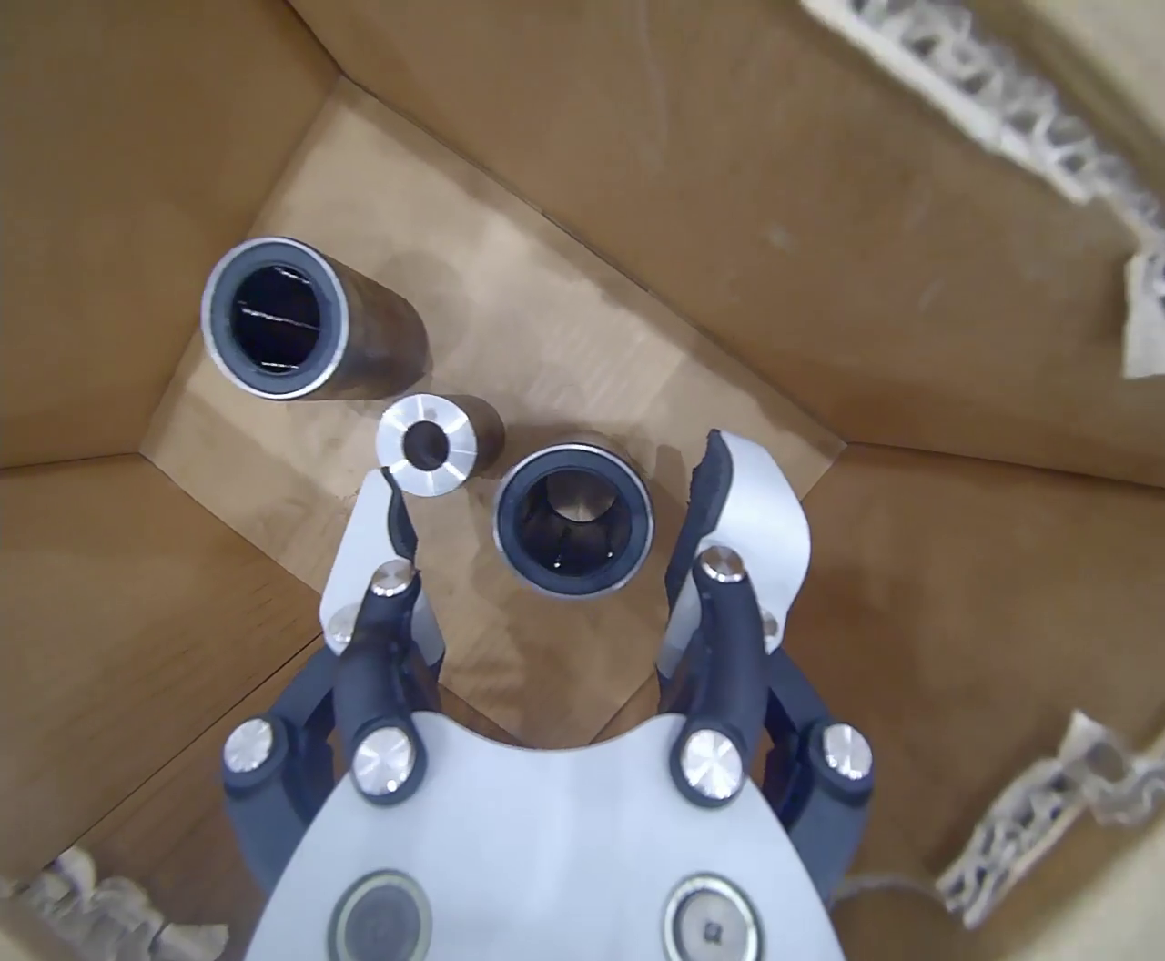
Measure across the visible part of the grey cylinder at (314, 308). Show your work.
Physical size: about 4.6 cm
Endpoints: (314, 249), (314, 399)
Apparent size = 399 - 249 = 150 px
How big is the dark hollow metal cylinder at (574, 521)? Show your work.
Physical size: about 5.1 cm
Endpoints: (505, 560), (644, 483)
Apparent size = sqrt((644 - 505)^2 + (560 - 483)^2) = 159 px
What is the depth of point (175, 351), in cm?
20.4
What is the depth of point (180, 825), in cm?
11.1
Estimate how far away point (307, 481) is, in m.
0.214
